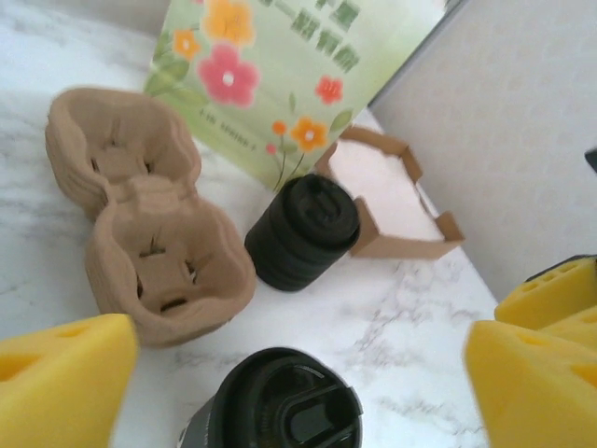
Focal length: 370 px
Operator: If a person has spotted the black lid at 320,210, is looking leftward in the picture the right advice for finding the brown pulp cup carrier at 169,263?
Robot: Yes.
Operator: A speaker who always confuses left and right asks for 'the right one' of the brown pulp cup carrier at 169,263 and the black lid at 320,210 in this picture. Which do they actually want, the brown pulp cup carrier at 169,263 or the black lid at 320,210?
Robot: The brown pulp cup carrier.
